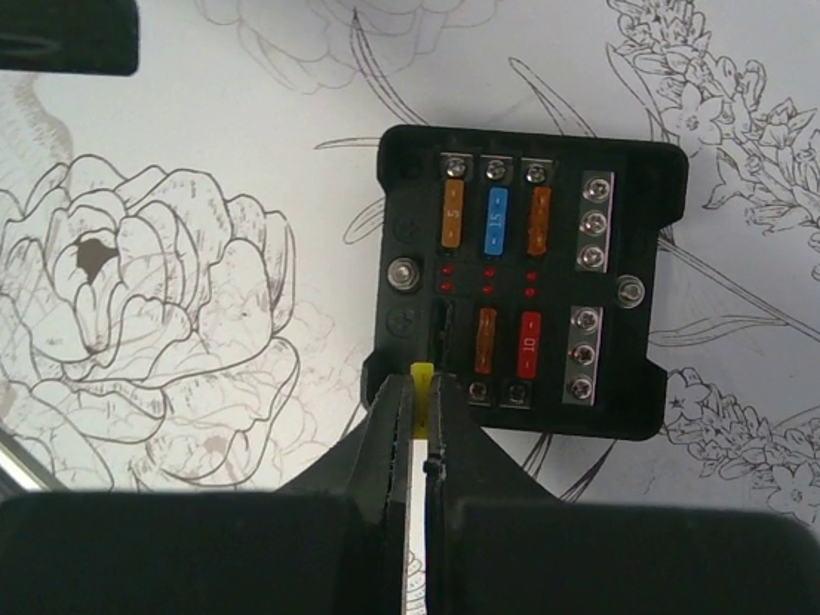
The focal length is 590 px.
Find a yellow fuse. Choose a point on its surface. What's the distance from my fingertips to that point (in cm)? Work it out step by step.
Where the fingertips would meet: at (405, 391), depth ≈ 14.9 cm
Yellow fuse: at (454, 194), depth ≈ 16.6 cm
Ahead = object depth - fingertip depth = 16.6 - 14.9 = 1.7 cm
Right of the fingertips ≈ 1.3 cm
Down from the fingertips ≈ -5.4 cm
Straight-line distance = √(ahead² + right² + down²) = √(1.7² + 1.3² + (-5.4)²) = 5.8 cm
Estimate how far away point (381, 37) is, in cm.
19.8
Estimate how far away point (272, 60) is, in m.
0.201
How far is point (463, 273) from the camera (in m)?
0.175
